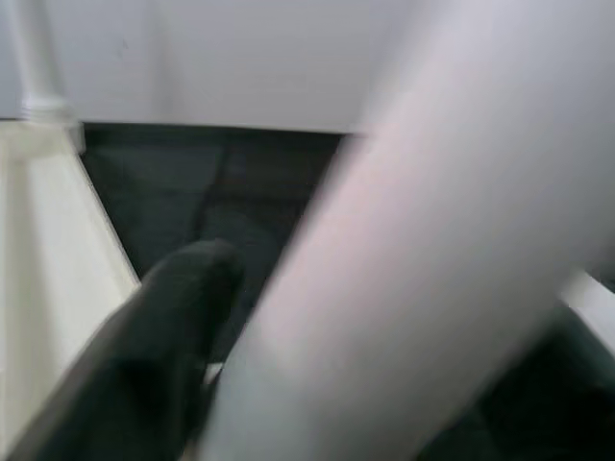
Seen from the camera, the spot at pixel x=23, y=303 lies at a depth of 20.1 centimeters.
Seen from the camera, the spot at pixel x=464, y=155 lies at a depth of 5.3 centimeters.
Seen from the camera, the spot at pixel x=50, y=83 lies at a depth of 45.6 centimeters.
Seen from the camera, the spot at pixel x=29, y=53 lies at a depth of 41.7 centimeters.
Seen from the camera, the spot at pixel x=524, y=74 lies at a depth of 4.9 centimeters.
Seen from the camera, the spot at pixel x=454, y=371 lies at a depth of 6.4 centimeters.
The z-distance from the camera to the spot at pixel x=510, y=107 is 5.0 centimeters.
